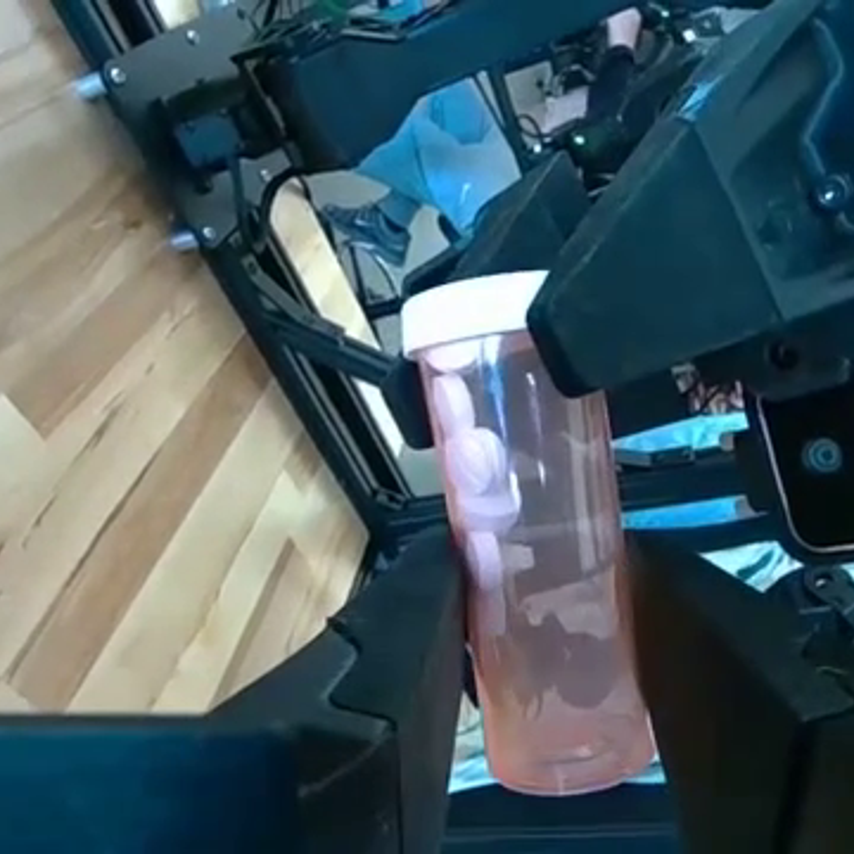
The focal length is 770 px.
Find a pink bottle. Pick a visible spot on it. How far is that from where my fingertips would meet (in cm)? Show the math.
Where the fingertips would meet: at (560, 568), depth: about 11.0 cm
Pink bottle: at (542, 677), depth: about 9.7 cm
Ahead = object depth - fingertip depth = 9.7 - 11.0 = -1.3 cm
Right of the fingertips: about -0.3 cm
Down from the fingertips: about 1.2 cm
Total distance = sqrt(ahead^2 + right^2 + down^2) = sqrt((-1.3)^2 + (-0.3)^2 + 1.2^2) = 1.8 cm
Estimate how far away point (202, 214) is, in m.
0.516
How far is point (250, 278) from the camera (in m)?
0.551
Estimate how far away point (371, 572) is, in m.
0.688
